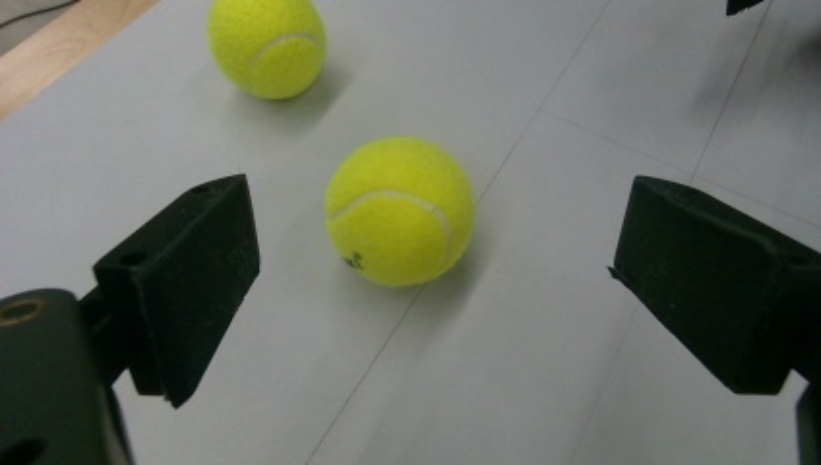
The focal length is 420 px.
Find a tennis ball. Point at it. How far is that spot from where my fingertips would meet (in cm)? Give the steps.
Where the fingertips would meet: pixel (428, 214), depth ≈ 10.8 cm
Tennis ball: pixel (399, 192), depth ≈ 16.1 cm
Ahead = object depth − fingertip depth = 16.1 − 10.8 = 5.3 cm
Right of the fingertips ≈ -0.9 cm
Down from the fingertips ≈ -1.0 cm
Total distance = √(ahead² + right² + down²) = √(5.3² + (-0.9)² + (-1.0)²) = 5.5 cm
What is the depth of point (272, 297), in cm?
21.0
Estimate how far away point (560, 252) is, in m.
0.21
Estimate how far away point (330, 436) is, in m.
0.18
